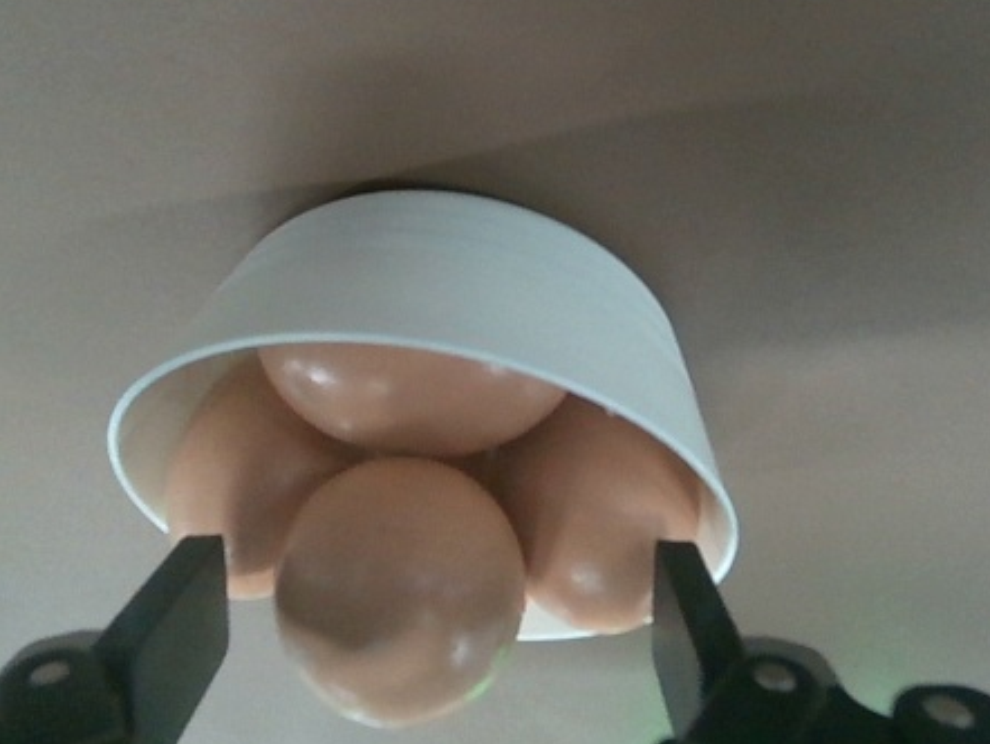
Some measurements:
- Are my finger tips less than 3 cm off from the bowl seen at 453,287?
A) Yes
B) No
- B
